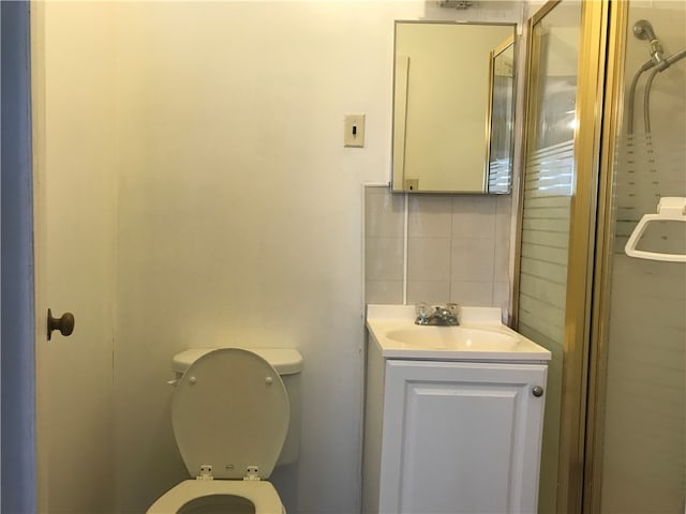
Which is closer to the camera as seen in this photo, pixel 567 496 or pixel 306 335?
pixel 567 496

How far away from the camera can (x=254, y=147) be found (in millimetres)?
1977

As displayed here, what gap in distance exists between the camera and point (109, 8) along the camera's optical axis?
1.89 metres

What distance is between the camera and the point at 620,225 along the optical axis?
1545 mm

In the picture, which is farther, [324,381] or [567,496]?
[324,381]

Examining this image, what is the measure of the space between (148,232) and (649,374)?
163 cm

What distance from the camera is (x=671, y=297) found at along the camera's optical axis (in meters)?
1.52

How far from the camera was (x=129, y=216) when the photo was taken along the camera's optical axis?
1976 millimetres

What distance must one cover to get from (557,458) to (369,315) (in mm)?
747

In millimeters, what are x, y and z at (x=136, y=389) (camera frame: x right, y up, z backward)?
(-733, -471, -2021)

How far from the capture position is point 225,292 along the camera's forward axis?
2010 mm

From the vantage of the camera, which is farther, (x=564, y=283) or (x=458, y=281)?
(x=458, y=281)

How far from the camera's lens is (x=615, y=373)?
5.22 feet

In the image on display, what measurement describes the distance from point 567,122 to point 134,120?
1411 mm

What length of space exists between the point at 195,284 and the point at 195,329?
0.52 ft

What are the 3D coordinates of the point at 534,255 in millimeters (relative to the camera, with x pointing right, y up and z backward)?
(641, 5, -1906)

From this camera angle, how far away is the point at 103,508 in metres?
1.97

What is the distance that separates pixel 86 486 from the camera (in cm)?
181

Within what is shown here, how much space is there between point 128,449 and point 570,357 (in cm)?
153

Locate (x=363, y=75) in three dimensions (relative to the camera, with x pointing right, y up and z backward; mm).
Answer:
(72, 629, -1969)

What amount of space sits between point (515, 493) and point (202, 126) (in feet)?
5.01
